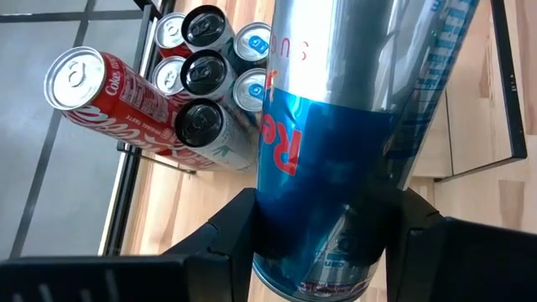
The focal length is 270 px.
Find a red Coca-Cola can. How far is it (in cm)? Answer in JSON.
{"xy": [105, 97], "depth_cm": 20.9}
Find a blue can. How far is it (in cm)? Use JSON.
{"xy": [351, 46], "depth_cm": 6.0}
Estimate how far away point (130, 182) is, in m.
0.50
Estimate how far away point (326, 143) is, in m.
0.07
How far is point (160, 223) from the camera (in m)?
0.47
